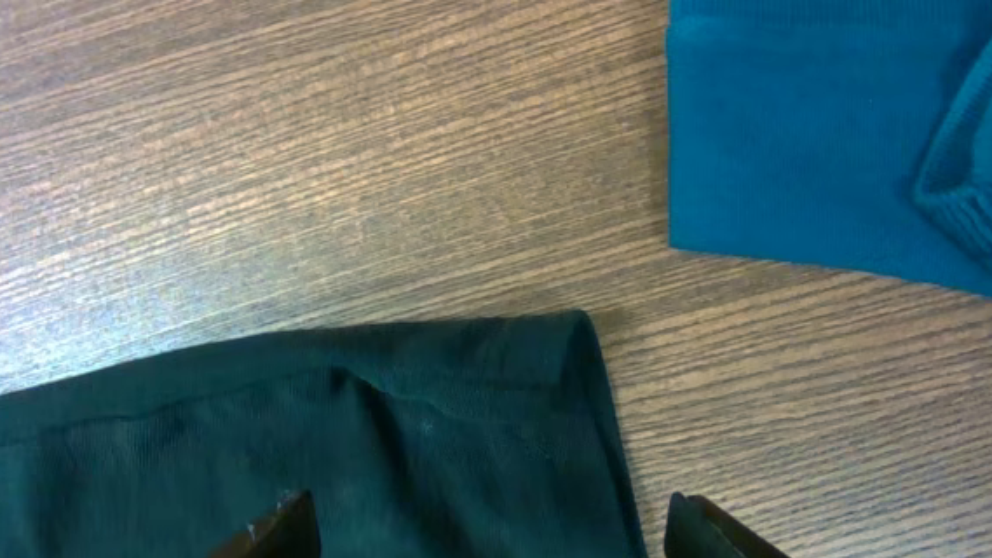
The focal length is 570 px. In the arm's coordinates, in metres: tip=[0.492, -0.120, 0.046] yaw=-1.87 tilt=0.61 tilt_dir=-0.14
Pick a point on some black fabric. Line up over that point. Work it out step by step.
Black fabric: pixel (438, 421)
Going straight down, the gripper lands at: (528, 482)
Error right in the image ≈ -0.025 m
Error up in the image ≈ 0.015 m
Image right, in the arm's axes = (cos(yaw), sin(yaw)) = (cos(-1.87), sin(-1.87)) = (-0.295, -0.956)
Image up, in the arm's axes = (-sin(yaw), cos(yaw)) = (0.956, -0.295)
Move = error right * image right + error up * image up = -0.025 * (-0.295, -0.956) + 0.015 * (0.956, -0.295) = (0.022, 0.019) m
New position = tip + move = (0.492, -0.120) + (0.022, 0.019) = (0.514, -0.101) m
Distance to move = sqrt(0.022^2 + 0.019^2) = 0.029 m
Lined up already (within 0.02 m)? 0.029 >= 0.02, so no
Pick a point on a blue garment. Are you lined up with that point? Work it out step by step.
Blue garment: pixel (869, 112)
Going straight down, the gripper lands at: (528, 482)
Error right in the image ≈ 0.087 m
Error up in the image ≈ 0.092 m
Image right, in the arm's axes = (cos(yaw), sin(yaw)) = (cos(-1.87), sin(-1.87)) = (-0.295, -0.956)
Image up, in the arm's axes = (-sin(yaw), cos(yaw)) = (0.956, -0.295)
Move = error right * image right + error up * image up = 0.087 * (-0.295, -0.956) + 0.092 * (0.956, -0.295) = (0.062, -0.110) m
New position = tip + move = (0.492, -0.120) + (0.062, -0.110) = (0.554, -0.230) m
Distance to move = sqrt(0.062^2 + (-0.110)^2) = 0.126 m
Lined up (within 0.02 m)? 0.126 >= 0.02, so no
